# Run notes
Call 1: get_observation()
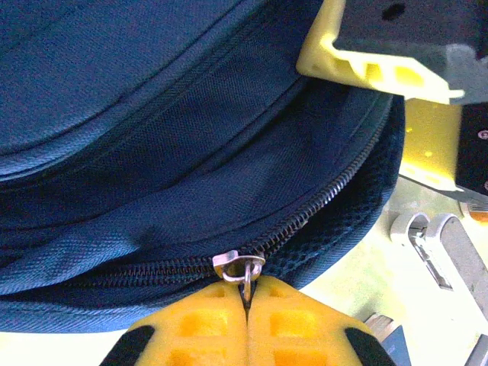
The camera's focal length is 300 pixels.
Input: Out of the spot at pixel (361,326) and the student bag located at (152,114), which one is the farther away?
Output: the student bag located at (152,114)
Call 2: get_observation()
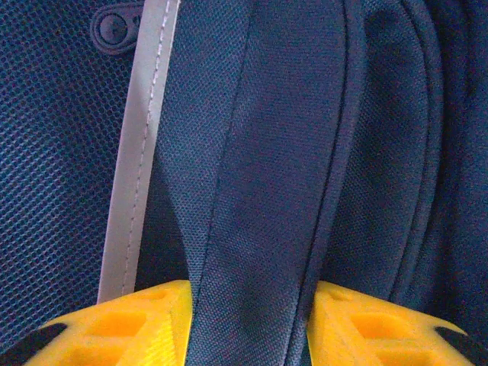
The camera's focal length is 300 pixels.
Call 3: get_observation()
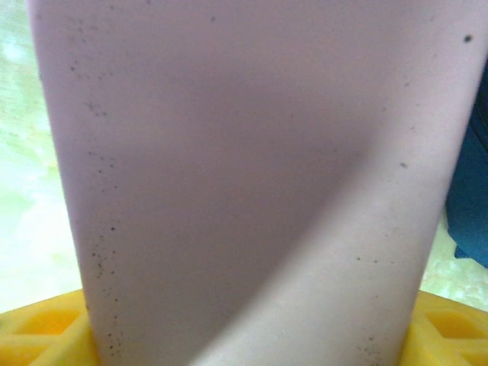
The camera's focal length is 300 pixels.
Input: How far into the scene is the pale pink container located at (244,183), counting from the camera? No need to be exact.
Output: roughly 5 centimetres
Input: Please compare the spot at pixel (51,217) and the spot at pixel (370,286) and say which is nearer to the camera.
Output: the spot at pixel (370,286)
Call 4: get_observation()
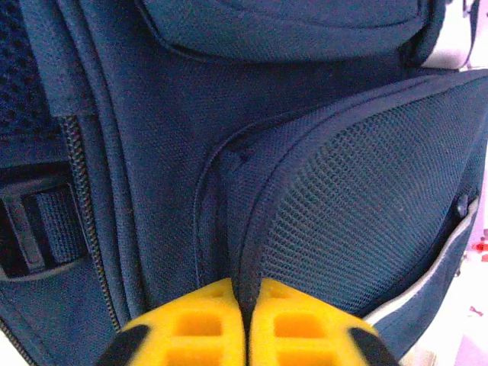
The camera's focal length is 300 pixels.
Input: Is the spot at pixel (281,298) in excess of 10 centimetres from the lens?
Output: nope
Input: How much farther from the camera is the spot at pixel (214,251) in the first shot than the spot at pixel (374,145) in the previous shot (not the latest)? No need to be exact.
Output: 4 centimetres
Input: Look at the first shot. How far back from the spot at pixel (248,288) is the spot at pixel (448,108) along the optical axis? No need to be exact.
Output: roughly 7 centimetres
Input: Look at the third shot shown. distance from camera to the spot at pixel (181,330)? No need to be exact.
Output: roughly 6 centimetres
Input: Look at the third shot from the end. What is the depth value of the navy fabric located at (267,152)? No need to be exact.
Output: roughly 8 centimetres
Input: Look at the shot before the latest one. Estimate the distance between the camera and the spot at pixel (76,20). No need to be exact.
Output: roughly 5 centimetres
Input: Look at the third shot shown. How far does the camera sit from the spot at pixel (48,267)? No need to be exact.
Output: roughly 17 centimetres
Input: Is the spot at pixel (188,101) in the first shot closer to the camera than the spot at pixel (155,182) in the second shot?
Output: nope
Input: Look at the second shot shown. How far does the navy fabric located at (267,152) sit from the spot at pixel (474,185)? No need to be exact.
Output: roughly 6 centimetres
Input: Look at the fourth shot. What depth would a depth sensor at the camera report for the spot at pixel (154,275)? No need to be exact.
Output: roughly 10 centimetres
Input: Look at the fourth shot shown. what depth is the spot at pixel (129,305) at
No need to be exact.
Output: roughly 10 centimetres
